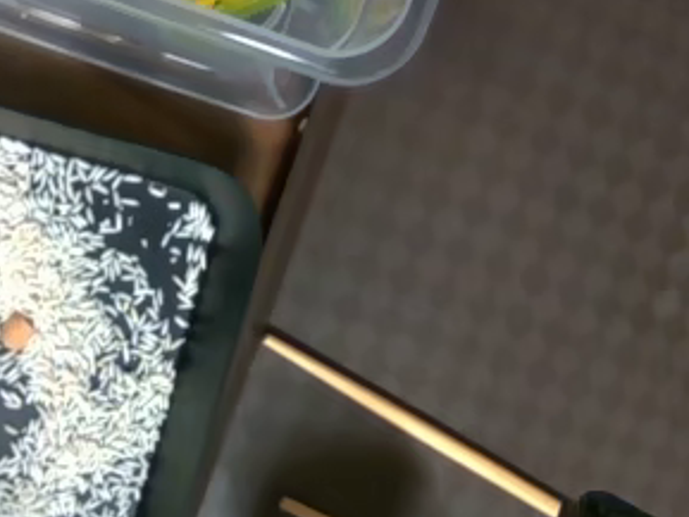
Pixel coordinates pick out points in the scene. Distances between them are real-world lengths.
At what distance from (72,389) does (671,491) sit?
264 millimetres

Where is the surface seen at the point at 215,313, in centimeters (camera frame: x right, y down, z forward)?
(-4.9, 2.1, 28.8)

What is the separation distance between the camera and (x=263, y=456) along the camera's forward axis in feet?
0.992

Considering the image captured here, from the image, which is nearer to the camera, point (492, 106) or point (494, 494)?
point (492, 106)

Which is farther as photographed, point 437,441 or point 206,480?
point 437,441

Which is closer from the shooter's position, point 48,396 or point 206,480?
point 48,396

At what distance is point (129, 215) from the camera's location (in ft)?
0.901

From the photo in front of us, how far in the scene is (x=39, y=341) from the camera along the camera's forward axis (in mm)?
269

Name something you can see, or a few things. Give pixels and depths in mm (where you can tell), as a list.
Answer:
- shallow black tray (227, 263): 287 mm
- clear tub (358, 51)

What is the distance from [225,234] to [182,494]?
10.0 cm

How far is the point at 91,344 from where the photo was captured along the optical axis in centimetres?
27.5

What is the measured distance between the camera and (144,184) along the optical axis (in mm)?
275

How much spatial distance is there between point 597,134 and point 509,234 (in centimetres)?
5.4

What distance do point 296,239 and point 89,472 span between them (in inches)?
4.66

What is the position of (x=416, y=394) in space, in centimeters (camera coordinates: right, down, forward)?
(2.7, 5.5, 32.0)

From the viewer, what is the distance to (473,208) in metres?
0.318

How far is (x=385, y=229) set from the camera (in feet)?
1.008

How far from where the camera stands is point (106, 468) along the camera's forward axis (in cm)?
28.2
